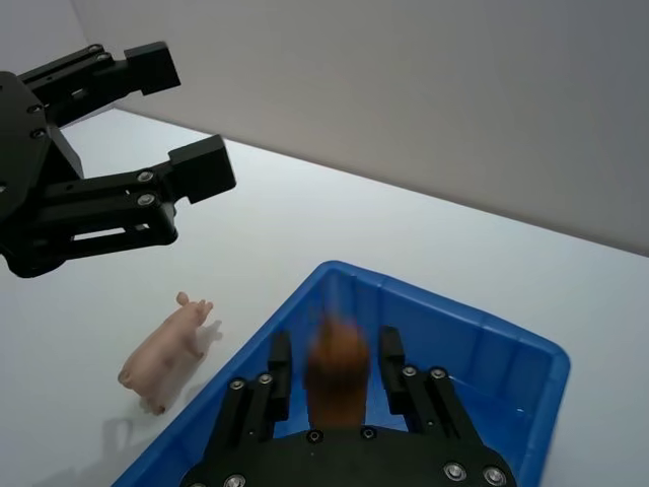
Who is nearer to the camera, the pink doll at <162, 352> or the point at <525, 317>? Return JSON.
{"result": "pink doll at <162, 352>"}
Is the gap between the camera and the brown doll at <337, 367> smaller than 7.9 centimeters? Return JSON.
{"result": false}
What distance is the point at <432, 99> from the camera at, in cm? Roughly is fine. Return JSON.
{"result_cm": 44}
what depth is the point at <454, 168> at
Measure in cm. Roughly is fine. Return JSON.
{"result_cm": 47}
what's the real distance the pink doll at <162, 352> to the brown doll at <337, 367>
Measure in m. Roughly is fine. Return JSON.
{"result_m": 0.20}
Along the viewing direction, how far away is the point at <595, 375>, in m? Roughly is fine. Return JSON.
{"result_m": 0.30}
